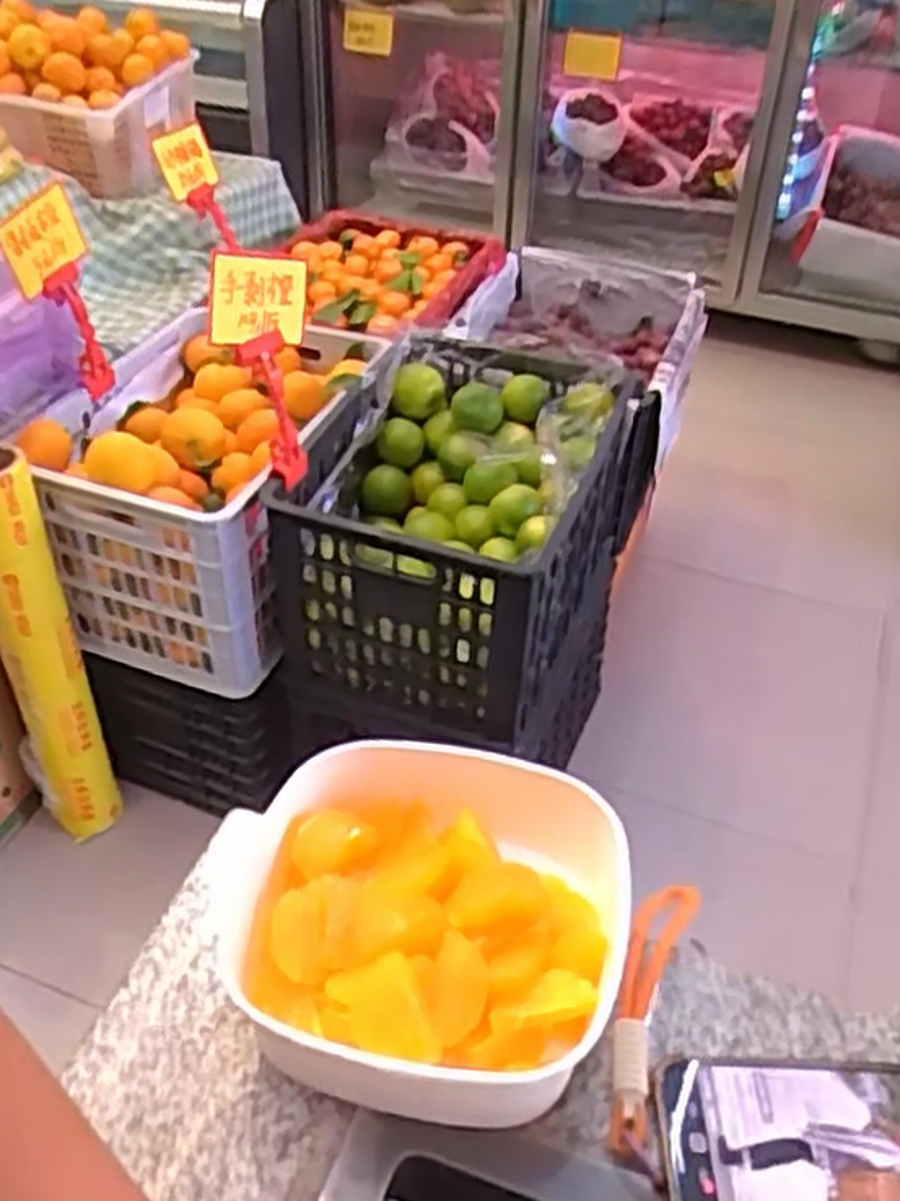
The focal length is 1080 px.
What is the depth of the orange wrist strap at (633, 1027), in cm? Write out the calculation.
Opposite edges: (670, 887), (620, 1159)
True size ≈ 12.6 cm
Apparent size = √((670 − 620)² + (1159 − 887)²) = 277 px
Depth = focal length × true size / apparent size = 1080 × 12.6 / 277 = 49.1 cm
